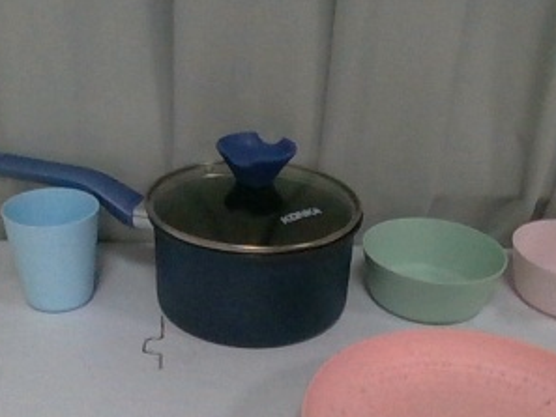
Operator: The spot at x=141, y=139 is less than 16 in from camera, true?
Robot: nope
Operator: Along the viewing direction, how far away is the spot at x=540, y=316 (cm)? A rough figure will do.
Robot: 64 cm
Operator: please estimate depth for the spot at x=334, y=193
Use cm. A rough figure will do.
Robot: 61 cm
